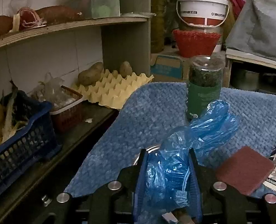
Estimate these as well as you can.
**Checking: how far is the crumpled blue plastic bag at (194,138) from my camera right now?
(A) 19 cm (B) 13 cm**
(B)

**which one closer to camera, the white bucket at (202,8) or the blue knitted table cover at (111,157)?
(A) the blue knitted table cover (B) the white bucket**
(A)

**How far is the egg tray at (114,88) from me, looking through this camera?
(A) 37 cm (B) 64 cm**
(B)

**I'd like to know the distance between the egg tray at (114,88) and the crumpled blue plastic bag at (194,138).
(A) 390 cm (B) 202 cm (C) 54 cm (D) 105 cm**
(C)

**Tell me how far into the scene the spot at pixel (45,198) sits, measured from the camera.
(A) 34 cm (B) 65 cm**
(A)

